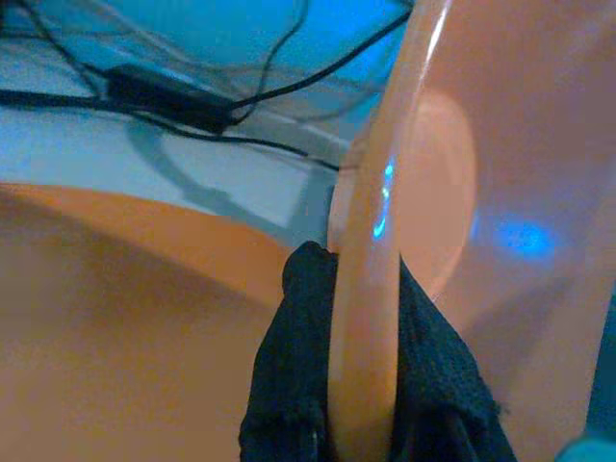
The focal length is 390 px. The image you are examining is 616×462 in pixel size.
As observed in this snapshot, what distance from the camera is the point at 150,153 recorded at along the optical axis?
0.339 m

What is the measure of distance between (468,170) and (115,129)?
317 mm

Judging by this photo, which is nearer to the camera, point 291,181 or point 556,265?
point 556,265

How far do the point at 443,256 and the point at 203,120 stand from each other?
1.099 ft

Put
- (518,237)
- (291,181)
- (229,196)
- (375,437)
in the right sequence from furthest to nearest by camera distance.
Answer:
(291,181), (229,196), (518,237), (375,437)

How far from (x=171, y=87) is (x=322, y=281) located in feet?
1.308

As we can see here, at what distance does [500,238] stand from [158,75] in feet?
1.291

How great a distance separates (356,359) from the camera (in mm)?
59

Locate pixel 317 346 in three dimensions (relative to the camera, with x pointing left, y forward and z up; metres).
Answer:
(-0.001, 0.062, -0.018)

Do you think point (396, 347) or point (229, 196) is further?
point (229, 196)

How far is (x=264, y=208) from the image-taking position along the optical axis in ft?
1.098

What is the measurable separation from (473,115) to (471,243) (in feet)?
0.167

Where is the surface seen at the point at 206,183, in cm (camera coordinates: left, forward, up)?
(8.8, 33.3, 4.2)

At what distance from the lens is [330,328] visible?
0.210 feet

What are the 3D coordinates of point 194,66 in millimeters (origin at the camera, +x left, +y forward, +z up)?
(127, 426, 182)

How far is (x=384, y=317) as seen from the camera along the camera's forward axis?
61 millimetres

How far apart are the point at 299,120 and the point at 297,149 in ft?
0.111

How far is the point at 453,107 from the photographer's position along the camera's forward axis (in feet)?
0.439

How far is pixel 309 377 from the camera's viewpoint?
0.191 feet

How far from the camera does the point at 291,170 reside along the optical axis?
1.355ft

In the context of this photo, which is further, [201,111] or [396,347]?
[201,111]

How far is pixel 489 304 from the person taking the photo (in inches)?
6.31

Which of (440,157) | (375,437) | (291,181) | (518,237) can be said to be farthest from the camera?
(291,181)
